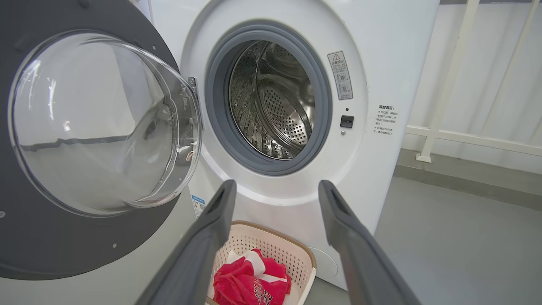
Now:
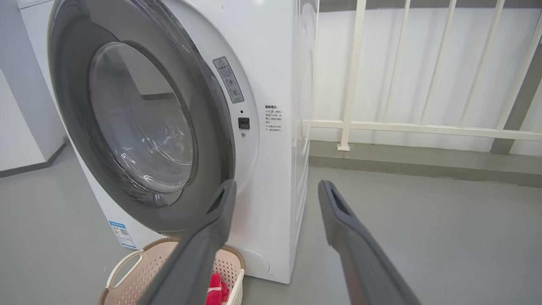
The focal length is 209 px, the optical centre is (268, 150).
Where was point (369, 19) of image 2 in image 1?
[479, 14]
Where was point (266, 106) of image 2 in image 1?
[380, 107]
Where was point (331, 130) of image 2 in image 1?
[412, 137]
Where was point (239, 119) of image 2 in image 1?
[343, 117]
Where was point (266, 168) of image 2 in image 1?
[362, 172]
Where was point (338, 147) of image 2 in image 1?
[418, 157]
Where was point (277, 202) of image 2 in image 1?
[366, 208]
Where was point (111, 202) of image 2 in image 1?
[196, 178]
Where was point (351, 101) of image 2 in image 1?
[443, 106]
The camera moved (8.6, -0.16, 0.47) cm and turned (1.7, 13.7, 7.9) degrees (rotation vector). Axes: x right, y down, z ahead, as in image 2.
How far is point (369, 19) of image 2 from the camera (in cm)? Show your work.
Same point in image 1: (479, 14)
Lens distortion: too large to triangulate
Depth ≈ 95.4 cm
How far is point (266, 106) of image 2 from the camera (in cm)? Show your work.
Same point in image 1: (380, 107)
Lens distortion: small
Corrected for the turn = (380, 107) rotated by (-1.7, -13.7, -7.9) degrees = (316, 107)
Parallax in x = 316 - 266 = 50 px
Pixels from centre = 316 - 268 = 48 px
Depth = (focal length · move right - pixels from centre · move ahead) / parallax = (209 · 8.6 - 48 · 0.47) / 50 = (1797.4 - 22.56) / 50 = 1774.84 / 50 = 35.5 cm
